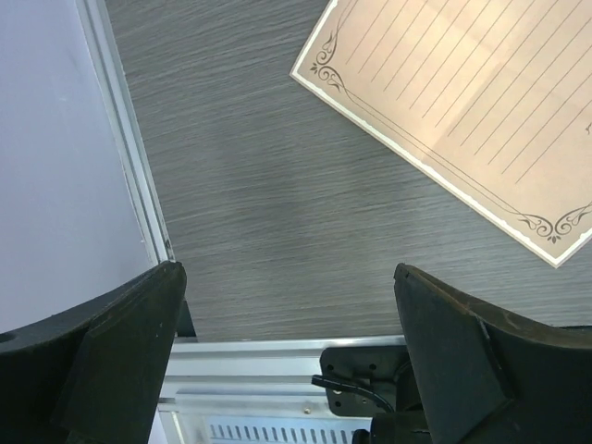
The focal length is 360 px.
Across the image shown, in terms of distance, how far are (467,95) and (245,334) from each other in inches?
11.59

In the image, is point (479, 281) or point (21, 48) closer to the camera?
point (479, 281)

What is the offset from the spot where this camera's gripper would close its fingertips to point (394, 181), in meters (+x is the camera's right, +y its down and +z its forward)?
(0.082, -0.052, 0.145)

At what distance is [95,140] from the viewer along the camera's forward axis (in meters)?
0.371

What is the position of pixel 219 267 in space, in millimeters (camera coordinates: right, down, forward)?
(-77, 44, 362)

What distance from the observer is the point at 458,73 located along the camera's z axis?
262 mm

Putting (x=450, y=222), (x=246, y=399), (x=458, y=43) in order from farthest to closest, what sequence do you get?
(x=246, y=399) → (x=450, y=222) → (x=458, y=43)

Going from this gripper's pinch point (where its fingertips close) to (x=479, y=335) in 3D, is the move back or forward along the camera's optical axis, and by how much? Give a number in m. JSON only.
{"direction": "back", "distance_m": 0.067}

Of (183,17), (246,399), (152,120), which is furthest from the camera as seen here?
(246,399)

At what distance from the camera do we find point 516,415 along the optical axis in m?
0.070

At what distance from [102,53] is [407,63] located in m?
0.281

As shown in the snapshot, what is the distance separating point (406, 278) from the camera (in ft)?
0.436

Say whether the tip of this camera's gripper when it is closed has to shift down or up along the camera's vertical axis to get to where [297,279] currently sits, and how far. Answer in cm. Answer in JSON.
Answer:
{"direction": "down", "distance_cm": 3.4}

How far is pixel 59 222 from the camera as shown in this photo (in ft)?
1.099

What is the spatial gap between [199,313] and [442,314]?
0.324 meters

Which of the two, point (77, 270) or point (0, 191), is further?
point (77, 270)

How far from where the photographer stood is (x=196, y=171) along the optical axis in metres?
0.343

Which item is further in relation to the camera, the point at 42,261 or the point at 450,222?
the point at 42,261

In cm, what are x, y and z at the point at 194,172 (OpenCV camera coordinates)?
(-9.7, -4.9, 34.3)

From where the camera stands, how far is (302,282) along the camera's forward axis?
1.117 feet

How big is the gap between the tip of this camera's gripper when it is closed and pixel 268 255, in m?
0.196

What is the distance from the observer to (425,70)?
0.268 m

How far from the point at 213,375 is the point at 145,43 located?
340 millimetres

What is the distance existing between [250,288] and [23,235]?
200 millimetres

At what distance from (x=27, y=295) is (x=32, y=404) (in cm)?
30.0

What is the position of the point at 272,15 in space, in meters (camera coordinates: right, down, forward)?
(-0.020, -0.167, 0.289)

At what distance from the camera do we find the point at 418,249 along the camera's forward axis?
30.2 centimetres
